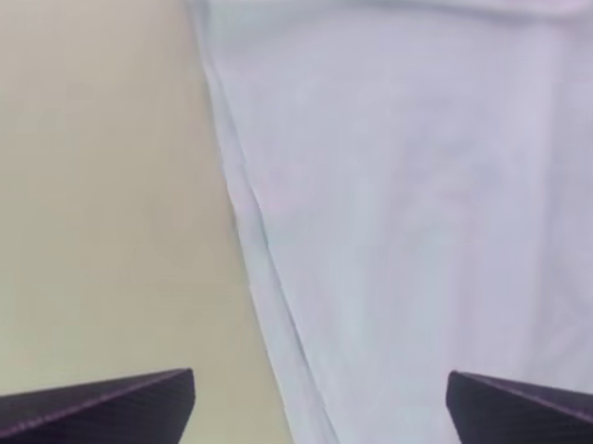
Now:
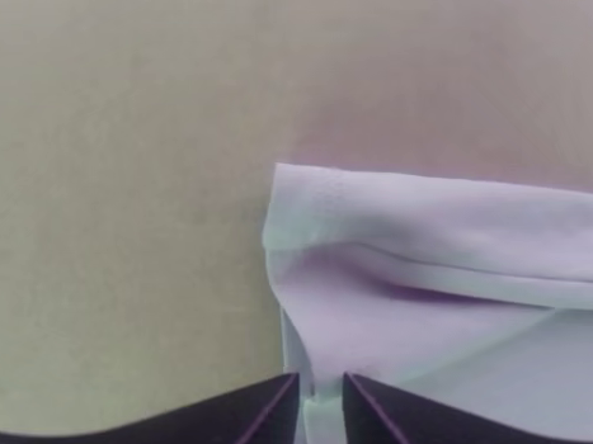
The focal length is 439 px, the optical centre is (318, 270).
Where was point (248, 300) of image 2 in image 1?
[176, 8]
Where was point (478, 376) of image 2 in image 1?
[304, 23]
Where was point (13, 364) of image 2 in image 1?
[36, 75]
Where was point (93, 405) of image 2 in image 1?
[87, 79]
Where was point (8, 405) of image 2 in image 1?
[27, 102]
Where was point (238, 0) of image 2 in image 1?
out of view
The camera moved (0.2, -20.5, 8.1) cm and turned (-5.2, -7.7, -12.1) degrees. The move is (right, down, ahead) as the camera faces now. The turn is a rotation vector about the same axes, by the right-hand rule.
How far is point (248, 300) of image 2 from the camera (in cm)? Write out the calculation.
In image 1: (176, 8)
Lens distortion: too large to triangulate
Depth ≈ 13.8 cm
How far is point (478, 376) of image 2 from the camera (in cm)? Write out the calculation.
In image 1: (304, 23)
Lens distortion: too large to triangulate
Depth ≈ 14.1 cm
